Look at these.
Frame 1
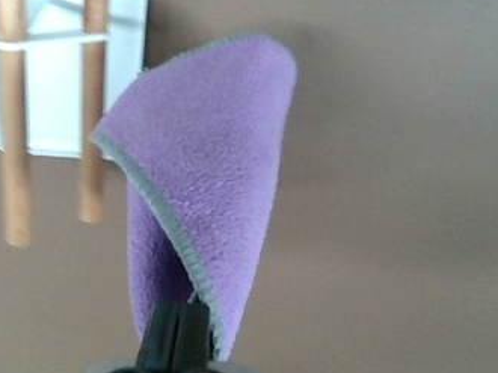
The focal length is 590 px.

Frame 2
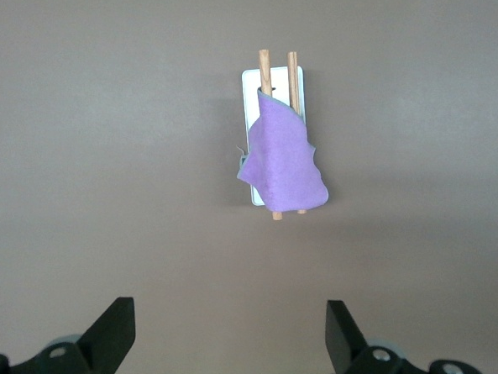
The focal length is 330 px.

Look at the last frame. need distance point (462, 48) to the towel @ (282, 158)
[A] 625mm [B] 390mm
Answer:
B
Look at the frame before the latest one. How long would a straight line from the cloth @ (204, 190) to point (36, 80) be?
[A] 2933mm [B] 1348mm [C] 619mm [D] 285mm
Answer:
D
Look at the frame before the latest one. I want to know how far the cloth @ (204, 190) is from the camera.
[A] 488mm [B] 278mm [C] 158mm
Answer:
C
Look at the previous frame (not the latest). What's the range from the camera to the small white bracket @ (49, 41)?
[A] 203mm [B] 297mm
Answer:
B
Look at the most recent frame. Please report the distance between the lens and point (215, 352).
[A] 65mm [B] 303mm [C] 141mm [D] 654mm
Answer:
D
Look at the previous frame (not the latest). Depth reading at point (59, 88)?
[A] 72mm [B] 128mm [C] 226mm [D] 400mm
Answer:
D
